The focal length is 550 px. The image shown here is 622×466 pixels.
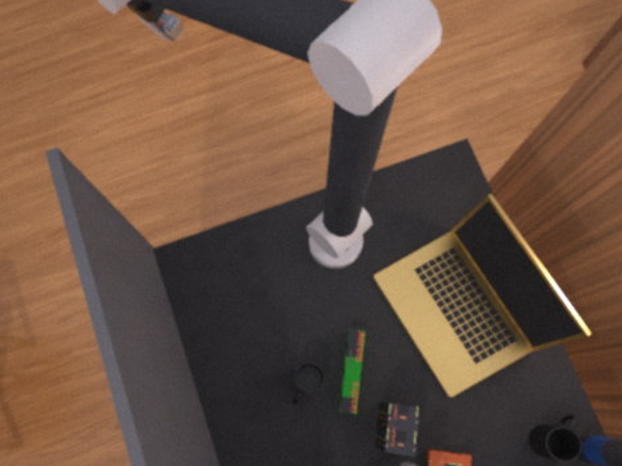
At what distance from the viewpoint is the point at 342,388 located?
1.251 metres

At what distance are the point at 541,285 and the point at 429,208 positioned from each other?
0.347 m

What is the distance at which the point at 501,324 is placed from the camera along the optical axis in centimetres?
133.5

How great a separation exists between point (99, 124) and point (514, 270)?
175.7 centimetres

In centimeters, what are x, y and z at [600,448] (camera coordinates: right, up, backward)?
(59.3, -44.7, -116.6)

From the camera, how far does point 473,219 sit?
50.96 inches

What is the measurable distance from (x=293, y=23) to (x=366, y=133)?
0.177 meters

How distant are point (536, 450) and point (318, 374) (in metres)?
0.506

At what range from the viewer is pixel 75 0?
2.438 m

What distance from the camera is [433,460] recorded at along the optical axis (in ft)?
4.024

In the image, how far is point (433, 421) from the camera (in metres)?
1.277

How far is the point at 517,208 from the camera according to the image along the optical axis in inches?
74.32

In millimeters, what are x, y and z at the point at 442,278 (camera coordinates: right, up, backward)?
(315, -114, -1364)

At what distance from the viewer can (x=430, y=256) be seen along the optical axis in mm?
1381
